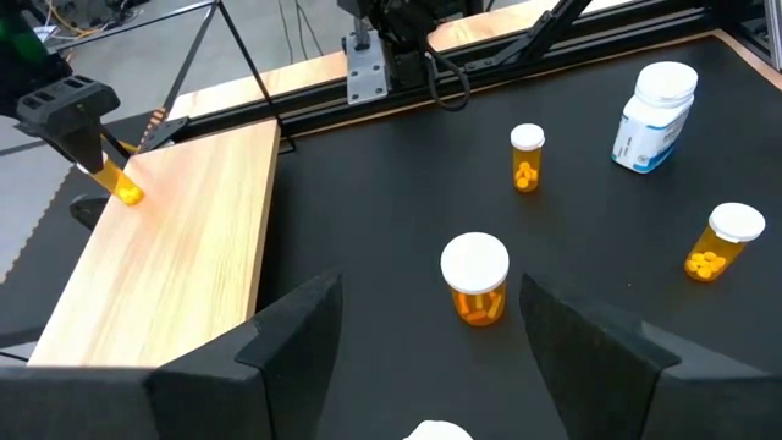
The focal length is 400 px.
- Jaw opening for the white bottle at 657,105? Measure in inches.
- My estimate is 1.8 in.
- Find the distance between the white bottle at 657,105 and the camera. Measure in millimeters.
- Approximately 308 mm.
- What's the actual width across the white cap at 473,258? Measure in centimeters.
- Something like 4.4 cm.
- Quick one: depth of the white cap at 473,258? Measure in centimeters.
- About 26.6 cm.
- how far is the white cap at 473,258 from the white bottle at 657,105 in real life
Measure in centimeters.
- About 19.7 cm.
